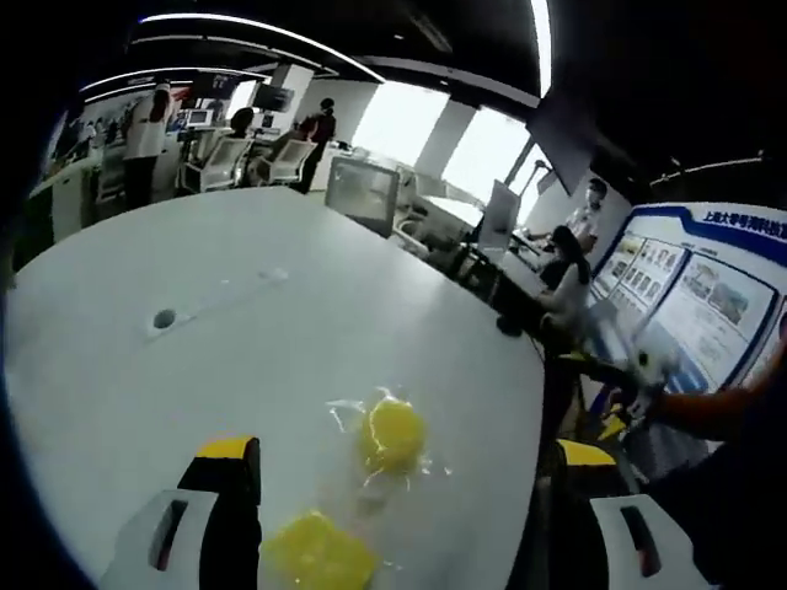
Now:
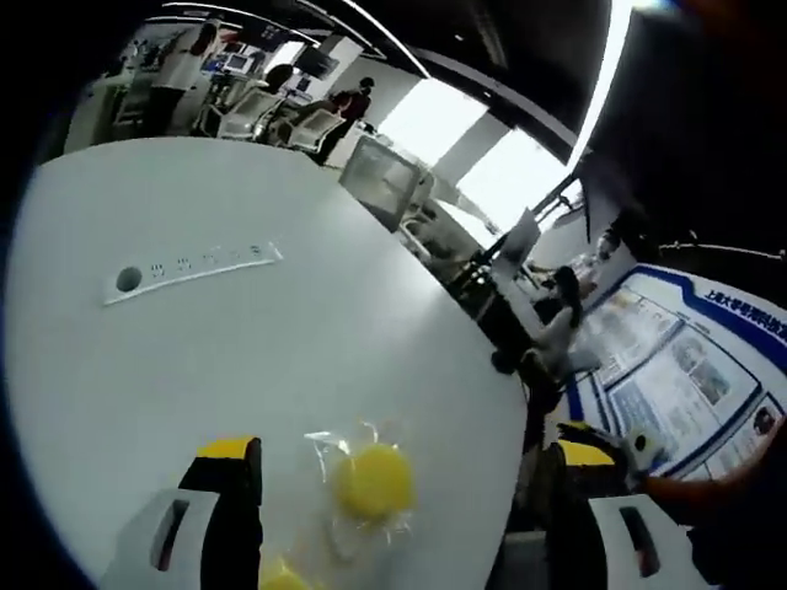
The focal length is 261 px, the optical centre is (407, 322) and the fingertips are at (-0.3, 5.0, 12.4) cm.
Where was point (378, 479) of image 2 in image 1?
[391, 431]
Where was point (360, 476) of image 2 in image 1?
[376, 429]
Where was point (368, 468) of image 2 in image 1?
[381, 422]
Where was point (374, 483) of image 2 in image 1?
[388, 434]
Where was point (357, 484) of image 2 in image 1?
[373, 437]
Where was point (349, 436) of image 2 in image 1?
[365, 400]
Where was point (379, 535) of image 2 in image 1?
[402, 481]
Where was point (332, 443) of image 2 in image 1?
[349, 406]
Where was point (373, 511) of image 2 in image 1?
[391, 459]
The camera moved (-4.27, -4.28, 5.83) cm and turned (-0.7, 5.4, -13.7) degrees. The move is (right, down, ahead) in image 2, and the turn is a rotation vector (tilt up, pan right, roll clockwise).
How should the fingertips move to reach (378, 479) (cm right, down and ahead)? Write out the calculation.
In image 1: (391, 431)
Lens distortion: too large to triangulate
Depth: about 21.3 cm
Right of the camera: about -2.7 cm
Down from the camera: about 14.9 cm
From the fingertips = (right, down, depth) - fingertips = (-2.7, 14.9, 21.3) - (-0.3, 5.0, 12.4) = (-2.4, 9.9, 8.9) cm
Between the fingers? no
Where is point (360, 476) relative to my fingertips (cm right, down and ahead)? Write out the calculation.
In image 1: (376, 429)
Lens distortion: too large to triangulate
Depth: about 20.7 cm
Right of the camera: about -4.2 cm
Down from the camera: about 14.1 cm
From the fingertips = (right, down, depth) - fingertips = (-4.2, 14.1, 20.7) - (-0.3, 5.0, 12.4) = (-3.9, 9.1, 8.3) cm
Between the fingers? no
